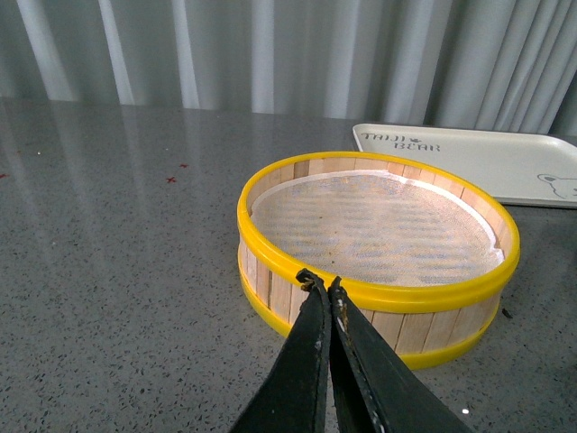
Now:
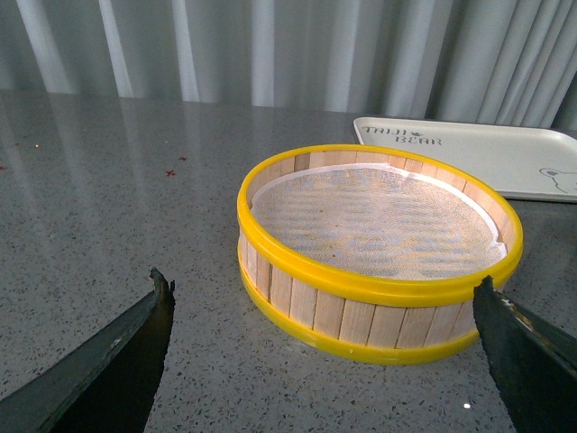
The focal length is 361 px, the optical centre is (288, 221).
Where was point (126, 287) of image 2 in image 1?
[127, 293]
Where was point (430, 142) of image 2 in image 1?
[429, 148]
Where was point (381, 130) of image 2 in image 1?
[380, 136]
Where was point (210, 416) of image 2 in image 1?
[210, 422]
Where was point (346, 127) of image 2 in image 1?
[345, 134]
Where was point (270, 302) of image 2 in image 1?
[269, 308]
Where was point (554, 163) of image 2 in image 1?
[552, 169]
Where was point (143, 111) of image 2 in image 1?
[144, 118]
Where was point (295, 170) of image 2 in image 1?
[294, 176]
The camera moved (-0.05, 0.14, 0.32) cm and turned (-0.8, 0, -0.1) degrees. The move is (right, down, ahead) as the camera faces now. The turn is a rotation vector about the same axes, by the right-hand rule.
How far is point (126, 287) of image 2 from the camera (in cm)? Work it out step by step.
Same point in image 1: (127, 293)
Lens distortion: small
With the camera's turn undone = (127, 293) rotated by (0.8, 0, 0.1) degrees = (127, 287)
Disparity in x = 127 - 126 = 1 px, too small to triangulate
Depth by eye ≈ 28.1 cm
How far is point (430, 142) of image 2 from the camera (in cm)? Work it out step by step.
Same point in image 1: (429, 148)
Lens distortion: small
With the camera's turn undone = (429, 148) rotated by (0.8, 0, 0.1) degrees = (430, 143)
Disparity in y = 143 - 142 = 1 px, too small to triangulate
Depth by eye ≈ 61.5 cm
